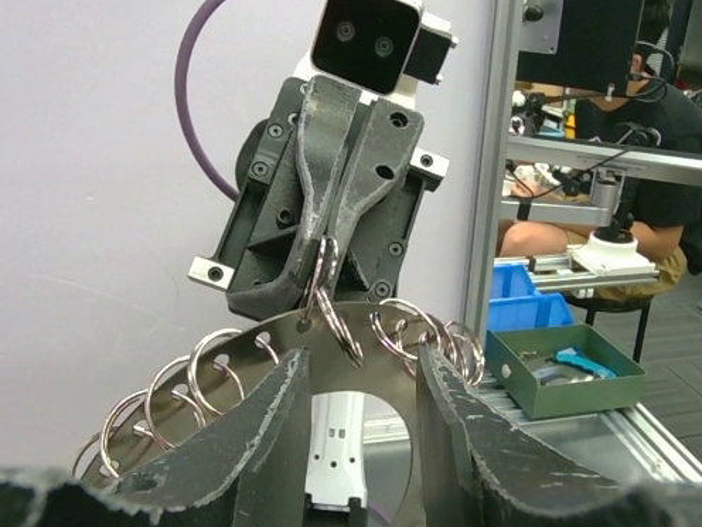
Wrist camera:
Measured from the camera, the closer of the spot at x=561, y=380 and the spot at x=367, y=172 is the spot at x=367, y=172.
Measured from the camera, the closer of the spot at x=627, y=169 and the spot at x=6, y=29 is the spot at x=6, y=29.
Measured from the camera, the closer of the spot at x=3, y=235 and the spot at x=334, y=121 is the spot at x=334, y=121.
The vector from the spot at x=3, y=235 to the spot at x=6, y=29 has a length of 9 inches.
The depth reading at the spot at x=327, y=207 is 7 inches.
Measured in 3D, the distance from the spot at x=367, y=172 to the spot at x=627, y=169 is 31 inches.
